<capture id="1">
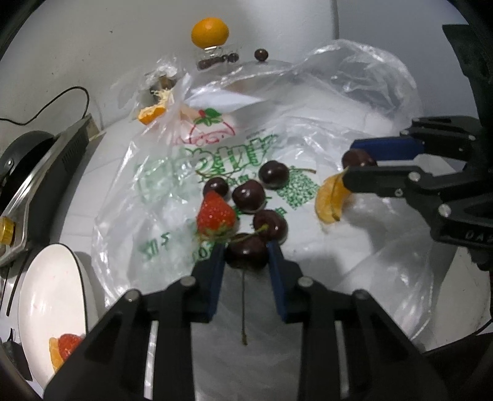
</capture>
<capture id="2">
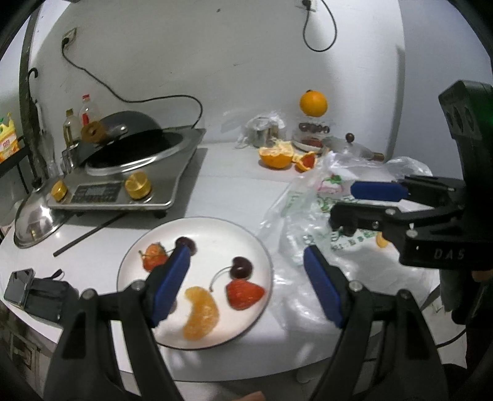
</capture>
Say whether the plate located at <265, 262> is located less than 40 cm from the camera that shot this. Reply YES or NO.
YES.

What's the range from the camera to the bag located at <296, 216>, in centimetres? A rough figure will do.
Approximately 29 cm.

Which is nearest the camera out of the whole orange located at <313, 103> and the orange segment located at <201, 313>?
The orange segment.

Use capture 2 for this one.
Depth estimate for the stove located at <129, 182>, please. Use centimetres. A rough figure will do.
Approximately 24 cm.

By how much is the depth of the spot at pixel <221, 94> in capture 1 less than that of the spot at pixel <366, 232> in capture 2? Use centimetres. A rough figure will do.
12 cm.

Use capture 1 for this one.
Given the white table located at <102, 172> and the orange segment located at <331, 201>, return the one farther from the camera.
The white table.

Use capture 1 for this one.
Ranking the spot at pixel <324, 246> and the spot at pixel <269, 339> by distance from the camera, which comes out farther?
The spot at pixel <324, 246>.

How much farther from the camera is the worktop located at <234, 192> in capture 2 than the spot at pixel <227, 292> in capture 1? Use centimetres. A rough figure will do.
27 cm.

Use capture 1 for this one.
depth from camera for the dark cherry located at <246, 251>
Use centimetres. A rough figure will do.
Approximately 11 cm.

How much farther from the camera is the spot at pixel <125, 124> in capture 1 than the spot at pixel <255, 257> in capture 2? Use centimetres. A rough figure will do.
19 cm.

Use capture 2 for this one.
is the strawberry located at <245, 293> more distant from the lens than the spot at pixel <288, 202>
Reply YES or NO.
NO.

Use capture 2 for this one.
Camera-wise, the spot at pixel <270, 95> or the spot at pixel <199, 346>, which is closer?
The spot at pixel <199, 346>.

